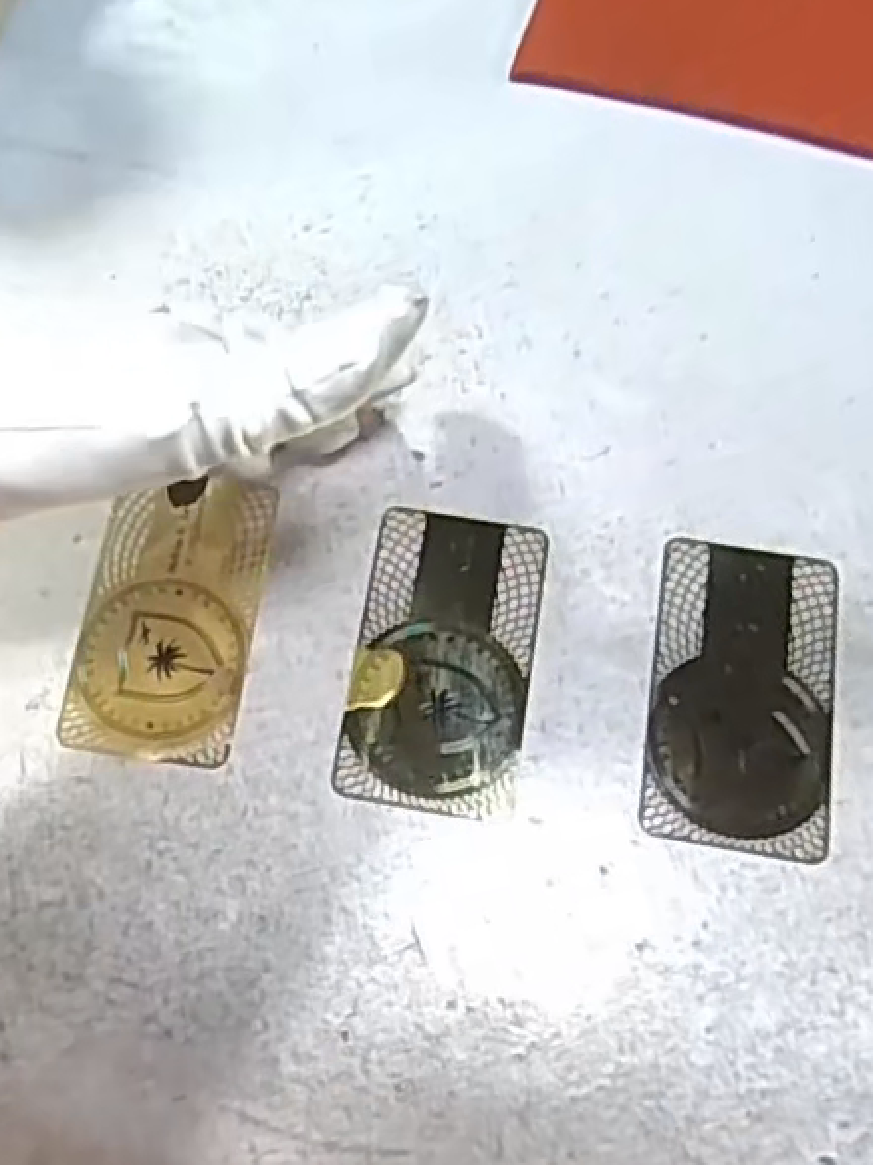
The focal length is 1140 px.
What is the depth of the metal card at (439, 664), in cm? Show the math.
Opposite edges: (468, 517), (417, 811)
Physical size ~ 8.3 cm
Size in pixels = sqrt((468 - 417)**2 + (811 - 517)**2) = 298 px
Depth = focal length * physical size / size in pixels = 1140 * 8.3 / 298 = 31.8 cm
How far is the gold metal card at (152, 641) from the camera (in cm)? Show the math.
Opposite edges: (205, 479), (145, 762)
Physical size ~ 8.2 cm
Size in pixels = sqrt((205 - 145)**2 + (762 - 479)**2) = 289 px
Depth = focal length * physical size / size in pixels = 1140 * 8.2 / 289 = 32.3 cm
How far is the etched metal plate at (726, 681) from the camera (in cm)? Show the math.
Opposite edges: (758, 550), (732, 851)
Physical size ~ 8.3 cm
Size in pixels = sqrt((758 - 732)**2 + (851 - 550)**2) = 302 px
Depth = focal length * physical size / size in pixels = 1140 * 8.3 / 302 = 31.3 cm
